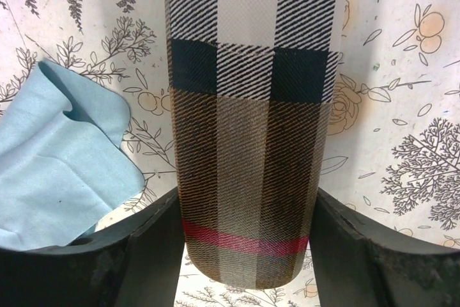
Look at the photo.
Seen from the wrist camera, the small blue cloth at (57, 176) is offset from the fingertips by 10.4 cm to the left.
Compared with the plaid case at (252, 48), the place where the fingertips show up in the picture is lower.
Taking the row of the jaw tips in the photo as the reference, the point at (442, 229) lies below it.
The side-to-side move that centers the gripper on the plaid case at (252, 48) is 0.2 cm to the right.
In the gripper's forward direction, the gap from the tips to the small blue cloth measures 0.6 cm.
